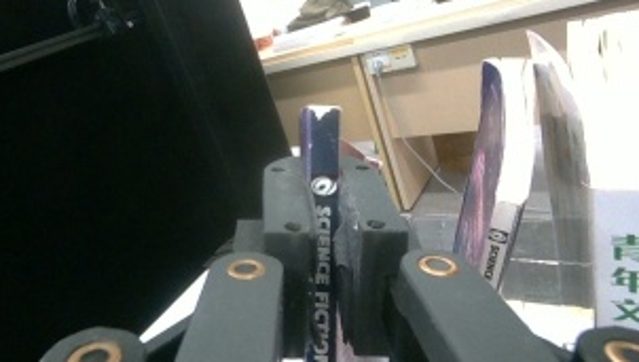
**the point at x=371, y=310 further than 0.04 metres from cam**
Yes.

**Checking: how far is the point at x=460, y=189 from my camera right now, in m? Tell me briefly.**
Somewhere near 1.91 metres.

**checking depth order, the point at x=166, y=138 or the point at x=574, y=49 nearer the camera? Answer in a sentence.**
That would be the point at x=574, y=49.

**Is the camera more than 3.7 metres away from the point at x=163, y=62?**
No.

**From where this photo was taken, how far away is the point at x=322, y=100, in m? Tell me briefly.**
Looks like 1.79 metres.

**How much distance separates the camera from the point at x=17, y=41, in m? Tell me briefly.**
Close to 1.17 metres.

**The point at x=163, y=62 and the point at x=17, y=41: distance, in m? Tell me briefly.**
approx 0.46 metres

